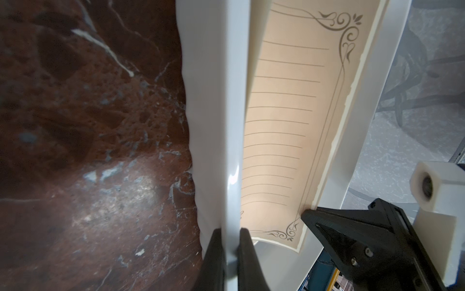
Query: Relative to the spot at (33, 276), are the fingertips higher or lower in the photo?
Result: higher
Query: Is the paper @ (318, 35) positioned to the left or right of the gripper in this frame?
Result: right
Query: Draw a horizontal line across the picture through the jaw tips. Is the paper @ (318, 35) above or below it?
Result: above
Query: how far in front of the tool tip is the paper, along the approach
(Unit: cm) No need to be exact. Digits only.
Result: 10
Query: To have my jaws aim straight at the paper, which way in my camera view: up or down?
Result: up
